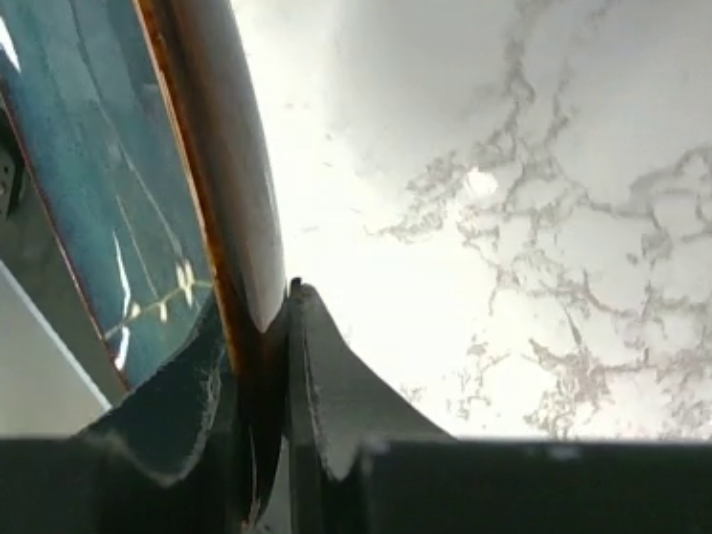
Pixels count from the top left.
**Say whether the spot at <399, 511> sits closer to the lens than the spot at <272, 60> does. Reply YES or NO.**
YES

**Camera distance of the spot at <686, 391>? Tell me briefly.**
Depth: 28.3 centimeters.

**Camera distance of the spot at <502, 106>? Tell me briefly.**
Roughly 29.3 centimeters.

**how far away is the spot at <272, 60> from the spot at <464, 234>
Tell me briefly.**
Around 12.7 centimeters.

**How far into the scene is the spot at <425, 178>, counting from the camera? Tell me briefly.**
Looks like 32.4 centimeters.

**How far is it from the spot at <366, 81> over to the spot at <686, 391>? Tell me briefly.**
Straight line: 17.4 centimeters.

**Report the depth value at the spot at <366, 81>. Tell me briefly.**
Looks like 32.8 centimeters.

